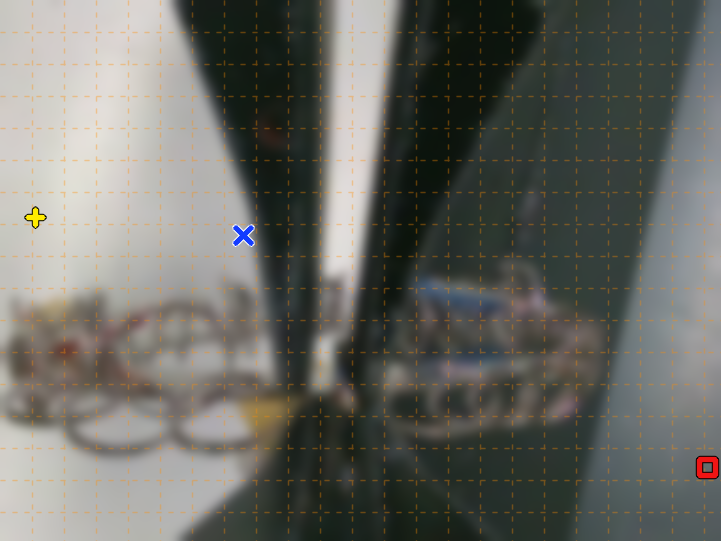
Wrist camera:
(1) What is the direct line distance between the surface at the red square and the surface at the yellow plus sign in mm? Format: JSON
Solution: {"estimate_mm": 359}
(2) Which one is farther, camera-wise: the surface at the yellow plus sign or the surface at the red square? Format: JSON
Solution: {"estimate": "surface at the red square"}
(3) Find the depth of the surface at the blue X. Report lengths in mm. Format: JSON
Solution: {"estimate_mm": 410}
